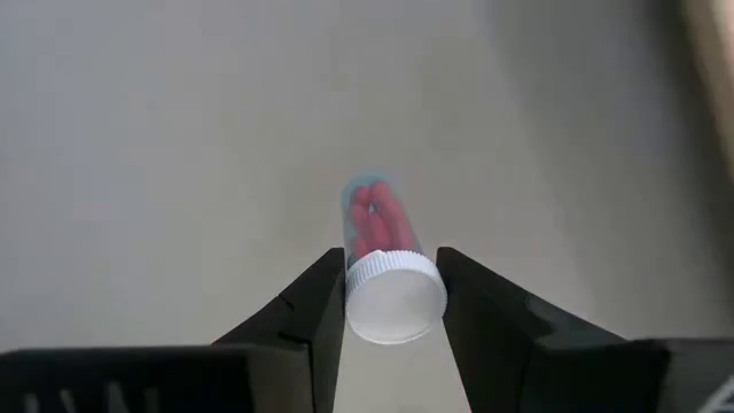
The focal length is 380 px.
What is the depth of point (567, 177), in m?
0.176
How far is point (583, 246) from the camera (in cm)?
18.1
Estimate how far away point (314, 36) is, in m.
0.175
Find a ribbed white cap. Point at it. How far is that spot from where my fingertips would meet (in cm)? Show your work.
Where the fingertips would meet: at (400, 269), depth ≈ 10.9 cm
Ribbed white cap: at (396, 290), depth ≈ 9.0 cm
Forward = object depth − fingertip depth = 9.0 − 10.9 = -1.9 cm
Right of the fingertips ≈ -0.3 cm
Down from the fingertips ≈ 0.2 cm
Straight-line distance = √(forward² + right² + down²) = √((-1.9)² + (-0.3)² + 0.2²) = 1.9 cm
